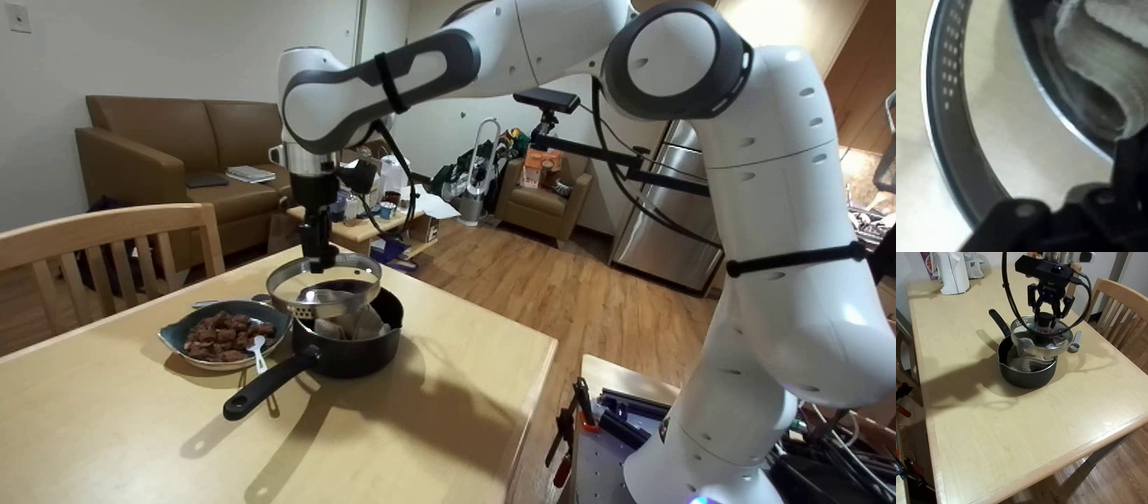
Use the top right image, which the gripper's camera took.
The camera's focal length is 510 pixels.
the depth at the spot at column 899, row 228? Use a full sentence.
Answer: The distance between the lens and the spot at column 899, row 228 is 364mm.
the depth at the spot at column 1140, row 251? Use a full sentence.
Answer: The distance between the lens and the spot at column 1140, row 251 is 93mm.
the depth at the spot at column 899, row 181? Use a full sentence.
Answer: The distance between the lens and the spot at column 899, row 181 is 357mm.
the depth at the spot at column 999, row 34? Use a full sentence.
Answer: The distance between the lens and the spot at column 999, row 34 is 323mm.
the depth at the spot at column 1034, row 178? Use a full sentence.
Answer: The distance between the lens and the spot at column 1034, row 178 is 344mm.
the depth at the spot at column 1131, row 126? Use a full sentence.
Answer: The distance between the lens and the spot at column 1131, row 126 is 207mm.
